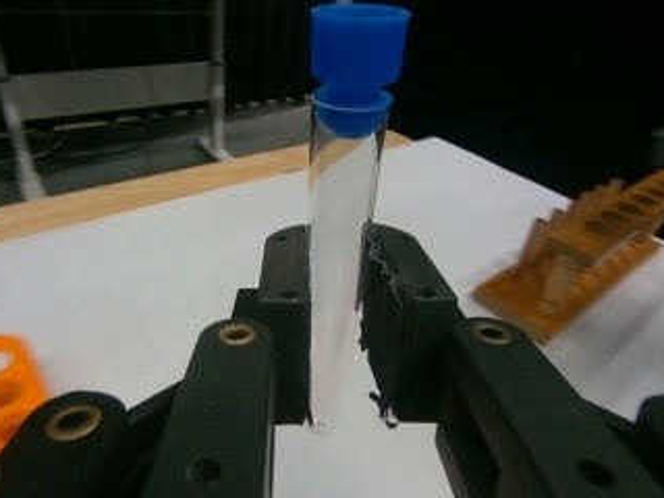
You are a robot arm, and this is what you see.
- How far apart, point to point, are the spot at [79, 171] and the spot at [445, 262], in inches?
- About 67.3 inches, straight-line.
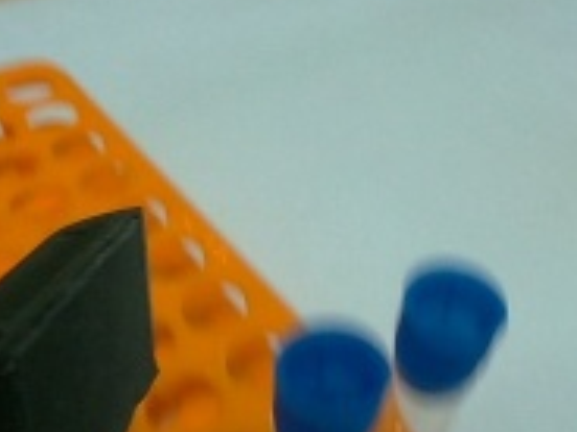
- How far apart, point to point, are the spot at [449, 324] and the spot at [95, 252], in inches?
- About 2.0 inches, straight-line.
